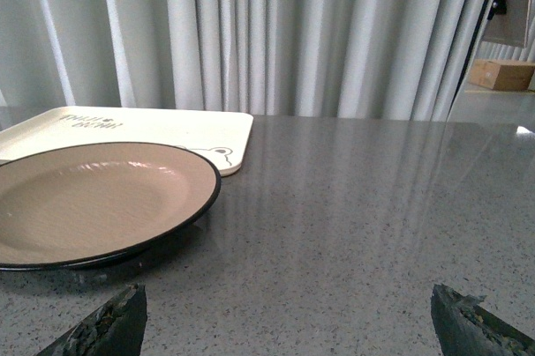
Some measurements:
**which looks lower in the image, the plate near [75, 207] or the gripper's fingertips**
The gripper's fingertips.

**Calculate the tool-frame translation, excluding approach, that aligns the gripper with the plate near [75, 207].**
Left by 17.6 centimetres, down by 8.9 centimetres.

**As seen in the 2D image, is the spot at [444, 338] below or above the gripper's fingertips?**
Below.

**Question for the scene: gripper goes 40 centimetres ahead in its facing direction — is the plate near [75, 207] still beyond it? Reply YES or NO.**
NO.

